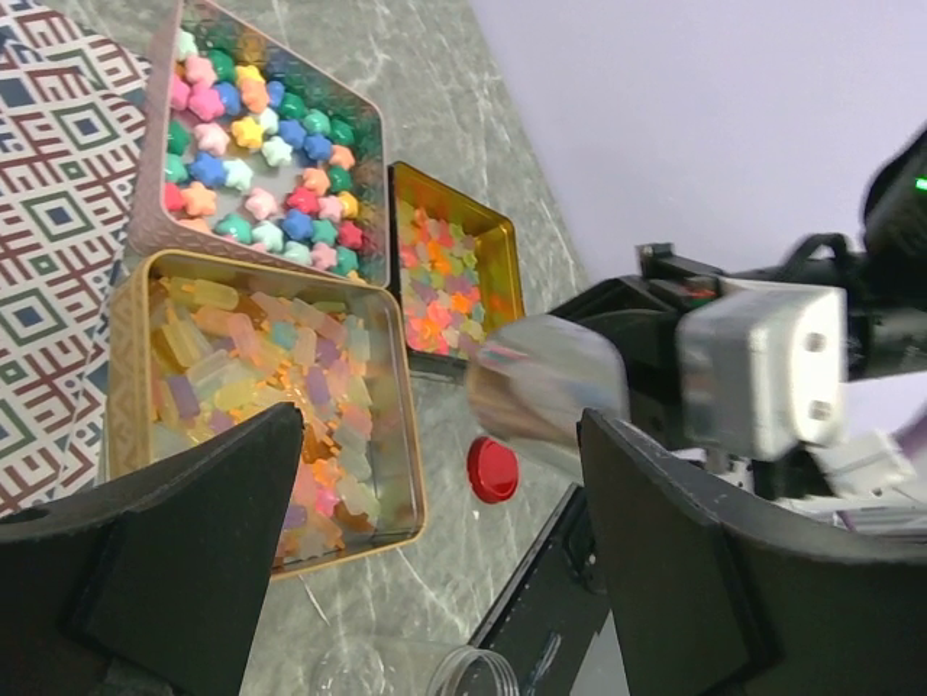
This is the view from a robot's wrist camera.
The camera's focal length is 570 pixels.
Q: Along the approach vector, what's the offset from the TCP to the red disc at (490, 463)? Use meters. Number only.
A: 0.179
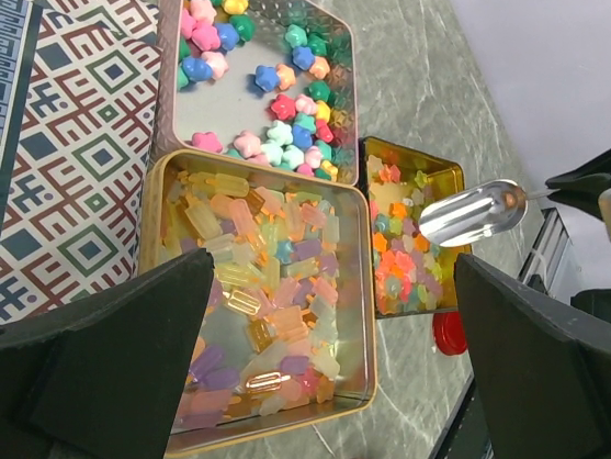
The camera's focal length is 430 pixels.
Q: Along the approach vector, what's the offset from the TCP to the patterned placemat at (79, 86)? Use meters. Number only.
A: 0.161
